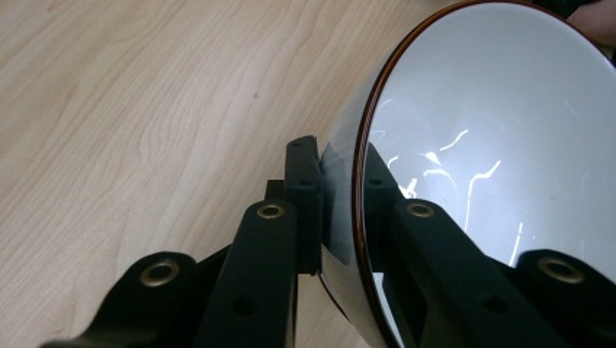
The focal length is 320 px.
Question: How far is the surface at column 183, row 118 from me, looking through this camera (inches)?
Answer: Maybe 9.3 in.

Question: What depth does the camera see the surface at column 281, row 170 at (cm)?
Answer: The depth is 23.1 cm.

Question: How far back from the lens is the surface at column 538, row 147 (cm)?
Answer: Its depth is about 15.3 cm.

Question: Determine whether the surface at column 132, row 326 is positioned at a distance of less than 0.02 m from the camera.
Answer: No.

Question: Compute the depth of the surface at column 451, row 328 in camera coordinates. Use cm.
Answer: It's roughly 5.0 cm from the lens.

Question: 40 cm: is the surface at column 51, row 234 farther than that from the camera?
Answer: No.

